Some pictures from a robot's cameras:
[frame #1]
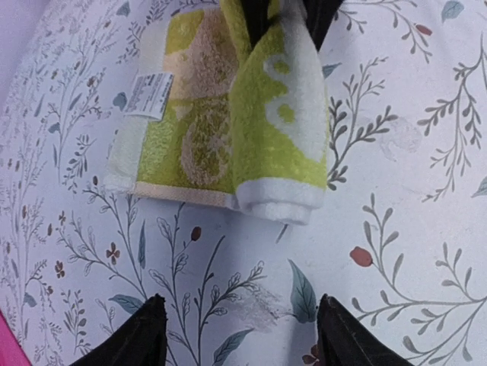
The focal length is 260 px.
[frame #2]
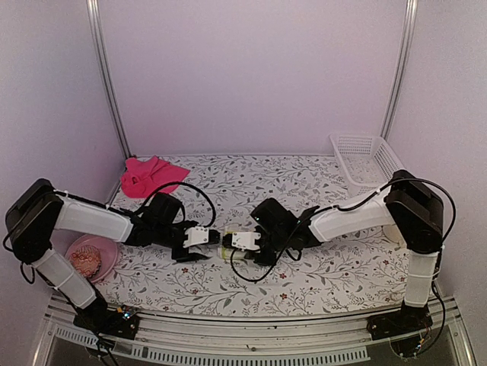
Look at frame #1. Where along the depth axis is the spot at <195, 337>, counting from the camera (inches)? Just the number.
4.9

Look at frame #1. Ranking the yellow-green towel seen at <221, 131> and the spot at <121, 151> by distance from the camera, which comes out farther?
spot at <121, 151>

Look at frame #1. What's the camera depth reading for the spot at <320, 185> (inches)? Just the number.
3.3

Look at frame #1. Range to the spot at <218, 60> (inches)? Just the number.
5.4

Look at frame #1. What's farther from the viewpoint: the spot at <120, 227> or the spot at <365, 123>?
spot at <120, 227>

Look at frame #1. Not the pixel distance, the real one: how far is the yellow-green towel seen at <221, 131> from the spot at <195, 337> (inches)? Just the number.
4.5

